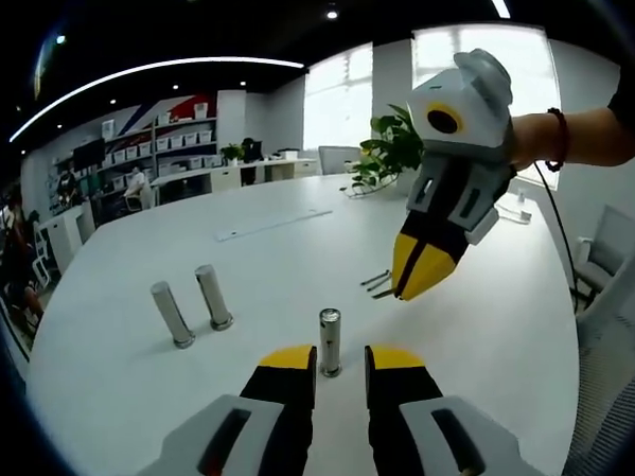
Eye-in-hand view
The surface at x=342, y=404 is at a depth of 0.127 meters.
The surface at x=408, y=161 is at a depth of 0.708 meters.
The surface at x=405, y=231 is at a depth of 0.167 meters.
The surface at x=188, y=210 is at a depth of 0.663 meters.
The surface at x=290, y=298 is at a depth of 0.249 meters.
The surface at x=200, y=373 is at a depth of 0.146 meters.
